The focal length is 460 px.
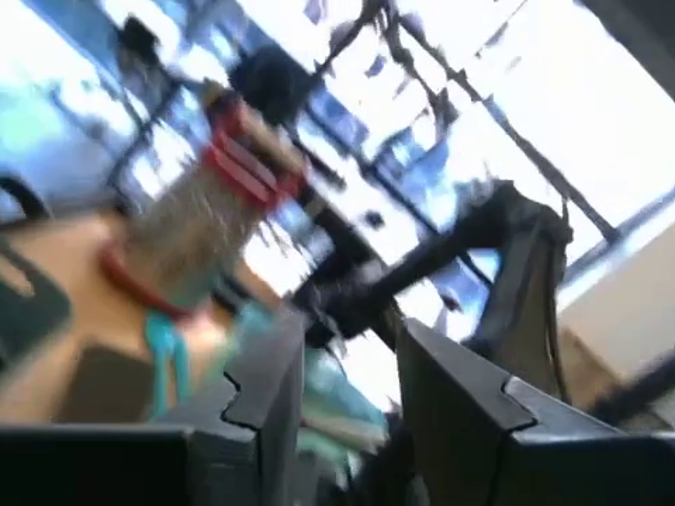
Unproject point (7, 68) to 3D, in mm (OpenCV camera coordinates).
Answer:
(-1886, -1058, 2464)

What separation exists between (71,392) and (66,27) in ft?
12.186

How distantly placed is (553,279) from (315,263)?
2.080 feet

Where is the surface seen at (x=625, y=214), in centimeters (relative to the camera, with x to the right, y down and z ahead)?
(198.9, -26.7, 328.5)

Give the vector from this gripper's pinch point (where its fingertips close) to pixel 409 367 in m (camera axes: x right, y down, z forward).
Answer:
(0.012, 0.003, -0.015)

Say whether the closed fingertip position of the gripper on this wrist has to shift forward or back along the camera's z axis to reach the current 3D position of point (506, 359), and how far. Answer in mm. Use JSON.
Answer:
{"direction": "forward", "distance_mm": 234}

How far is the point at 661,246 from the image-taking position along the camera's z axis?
10.196ft

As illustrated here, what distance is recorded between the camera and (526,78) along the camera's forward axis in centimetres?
317.3

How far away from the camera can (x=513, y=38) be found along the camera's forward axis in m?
3.129

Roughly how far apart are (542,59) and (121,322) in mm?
3365

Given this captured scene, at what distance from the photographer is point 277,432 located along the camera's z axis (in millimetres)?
70

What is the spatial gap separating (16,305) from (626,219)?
3705 millimetres

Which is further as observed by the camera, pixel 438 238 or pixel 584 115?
pixel 584 115

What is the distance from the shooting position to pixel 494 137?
3290mm

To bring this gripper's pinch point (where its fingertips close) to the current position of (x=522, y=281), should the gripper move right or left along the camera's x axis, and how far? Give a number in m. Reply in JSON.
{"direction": "right", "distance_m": 0.154}

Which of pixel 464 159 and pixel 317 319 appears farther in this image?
pixel 464 159

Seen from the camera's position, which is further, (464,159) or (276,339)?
(464,159)

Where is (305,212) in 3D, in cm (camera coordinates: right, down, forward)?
(-7.2, -8.8, 101.1)

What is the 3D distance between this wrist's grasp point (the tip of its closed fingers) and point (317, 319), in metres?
0.579

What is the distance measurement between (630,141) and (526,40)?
0.970m

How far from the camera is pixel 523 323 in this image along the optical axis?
14.48 inches

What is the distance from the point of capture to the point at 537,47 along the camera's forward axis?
122.51 inches

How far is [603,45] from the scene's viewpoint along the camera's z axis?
3.041 meters

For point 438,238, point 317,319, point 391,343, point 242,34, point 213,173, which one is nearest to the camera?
point 213,173

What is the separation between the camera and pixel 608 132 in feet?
10.413

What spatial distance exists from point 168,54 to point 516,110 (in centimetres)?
241.5

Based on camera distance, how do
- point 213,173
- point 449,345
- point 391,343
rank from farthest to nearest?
point 391,343 → point 213,173 → point 449,345
